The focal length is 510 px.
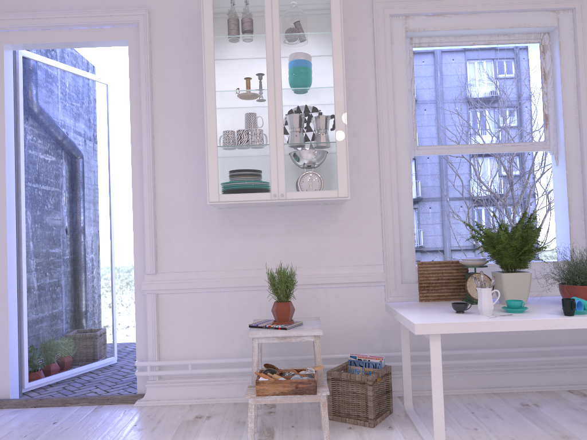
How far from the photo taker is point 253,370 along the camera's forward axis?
8.89 feet

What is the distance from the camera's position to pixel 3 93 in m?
3.39

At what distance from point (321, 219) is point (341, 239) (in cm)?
18

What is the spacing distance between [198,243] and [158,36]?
1390mm

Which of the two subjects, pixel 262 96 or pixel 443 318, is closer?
pixel 443 318

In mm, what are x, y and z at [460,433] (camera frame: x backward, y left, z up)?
(-2582, -846, -1085)

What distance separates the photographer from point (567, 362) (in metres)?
3.28

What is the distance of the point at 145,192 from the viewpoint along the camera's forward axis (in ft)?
10.8

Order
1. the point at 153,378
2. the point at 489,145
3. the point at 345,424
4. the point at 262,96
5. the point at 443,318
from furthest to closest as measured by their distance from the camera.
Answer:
the point at 489,145
the point at 153,378
the point at 262,96
the point at 345,424
the point at 443,318

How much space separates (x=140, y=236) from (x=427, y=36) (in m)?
2.36

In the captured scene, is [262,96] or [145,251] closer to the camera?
[262,96]

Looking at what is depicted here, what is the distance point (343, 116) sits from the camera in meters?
2.94

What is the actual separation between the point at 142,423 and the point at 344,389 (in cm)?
117

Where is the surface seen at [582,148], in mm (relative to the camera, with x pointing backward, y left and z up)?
(-3340, -1900, 469)

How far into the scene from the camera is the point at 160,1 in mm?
3361

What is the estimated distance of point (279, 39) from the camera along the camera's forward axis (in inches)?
116

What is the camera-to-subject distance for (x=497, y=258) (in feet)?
8.99

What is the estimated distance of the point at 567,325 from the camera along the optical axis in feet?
7.48

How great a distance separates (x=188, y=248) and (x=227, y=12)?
4.81ft

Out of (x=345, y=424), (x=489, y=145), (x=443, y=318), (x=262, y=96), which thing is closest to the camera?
(x=443, y=318)

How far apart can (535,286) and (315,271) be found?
1427 millimetres

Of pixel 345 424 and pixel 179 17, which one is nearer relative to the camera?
pixel 345 424

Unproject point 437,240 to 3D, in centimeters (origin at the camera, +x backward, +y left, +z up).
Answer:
(-664, -188, -27)
